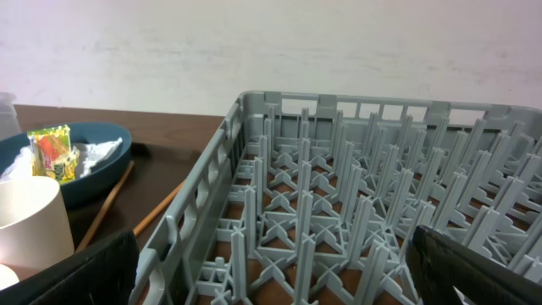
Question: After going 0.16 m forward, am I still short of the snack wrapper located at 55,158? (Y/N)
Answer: Y.

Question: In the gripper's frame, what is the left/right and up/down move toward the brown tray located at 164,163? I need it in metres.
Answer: Aligning the claw with the brown tray located at 164,163 in the end effector's frame takes 0.173 m left and 0.135 m down.

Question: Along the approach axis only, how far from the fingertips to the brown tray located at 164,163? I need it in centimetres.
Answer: Around 32.9 cm to go.

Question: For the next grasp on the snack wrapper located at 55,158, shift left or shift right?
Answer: Should be left.

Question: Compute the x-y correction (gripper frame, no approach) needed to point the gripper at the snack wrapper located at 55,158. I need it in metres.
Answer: Move the gripper 0.316 m left and 0.105 m down.

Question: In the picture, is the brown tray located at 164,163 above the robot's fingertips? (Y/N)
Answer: Y.

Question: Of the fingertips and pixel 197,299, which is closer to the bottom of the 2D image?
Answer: Pixel 197,299 is nearer the bottom of the 2D image than the fingertips.

